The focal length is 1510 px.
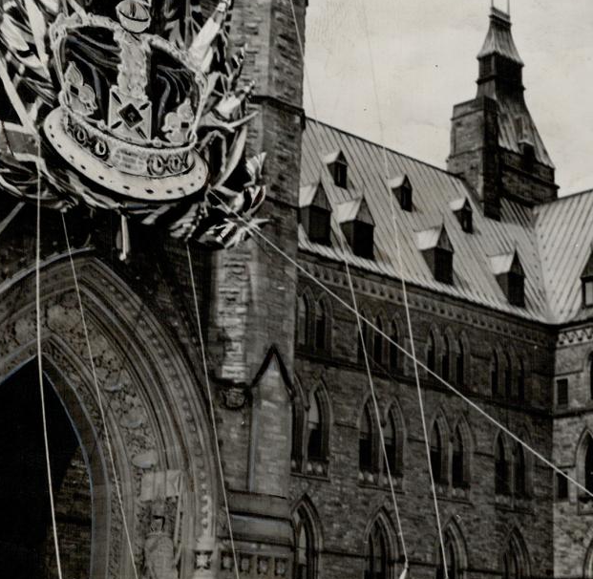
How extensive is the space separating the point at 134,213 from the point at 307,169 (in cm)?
2089

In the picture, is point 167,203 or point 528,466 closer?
point 167,203

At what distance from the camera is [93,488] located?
2406 centimetres

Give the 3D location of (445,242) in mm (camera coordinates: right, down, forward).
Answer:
(4536, -1440, 45944)

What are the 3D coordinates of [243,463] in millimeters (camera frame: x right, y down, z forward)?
(-850, 2780, 24225)

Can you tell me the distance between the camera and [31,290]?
22.2 m

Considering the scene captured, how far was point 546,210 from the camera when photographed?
175 ft

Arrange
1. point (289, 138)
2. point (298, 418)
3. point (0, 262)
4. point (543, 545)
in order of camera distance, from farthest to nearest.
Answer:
1. point (543, 545)
2. point (298, 418)
3. point (289, 138)
4. point (0, 262)

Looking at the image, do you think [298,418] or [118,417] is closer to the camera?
[118,417]

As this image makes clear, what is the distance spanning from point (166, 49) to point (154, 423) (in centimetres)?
579

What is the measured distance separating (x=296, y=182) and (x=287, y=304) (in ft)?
7.30

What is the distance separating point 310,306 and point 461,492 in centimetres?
802

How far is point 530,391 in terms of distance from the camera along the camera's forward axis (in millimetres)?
47352

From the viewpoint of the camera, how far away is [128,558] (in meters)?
23.5

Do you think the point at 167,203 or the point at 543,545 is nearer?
the point at 167,203

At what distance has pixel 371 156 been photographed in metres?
47.7

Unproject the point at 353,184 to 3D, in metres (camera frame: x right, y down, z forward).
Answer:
(1.71, -3.12, 45.16)

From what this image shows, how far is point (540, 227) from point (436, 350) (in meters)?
10.1

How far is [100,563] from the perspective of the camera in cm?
2366

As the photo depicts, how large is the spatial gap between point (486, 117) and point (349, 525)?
1796cm

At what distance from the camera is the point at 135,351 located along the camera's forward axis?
23.4 meters

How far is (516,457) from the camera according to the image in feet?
152

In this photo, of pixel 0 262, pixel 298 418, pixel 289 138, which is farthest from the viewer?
pixel 298 418
